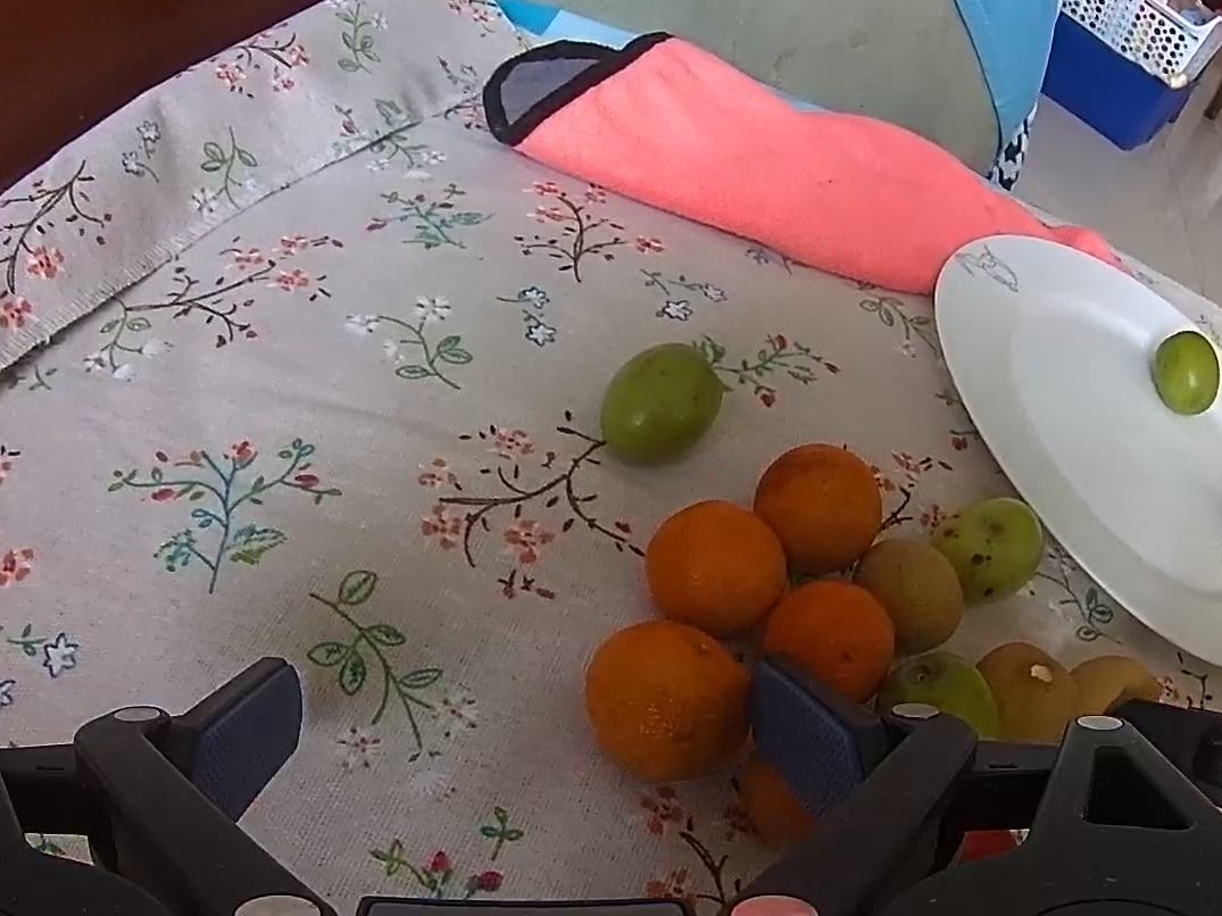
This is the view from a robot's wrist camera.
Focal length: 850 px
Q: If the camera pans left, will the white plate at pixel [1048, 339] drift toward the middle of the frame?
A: no
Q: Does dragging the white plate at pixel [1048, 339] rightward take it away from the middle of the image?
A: yes
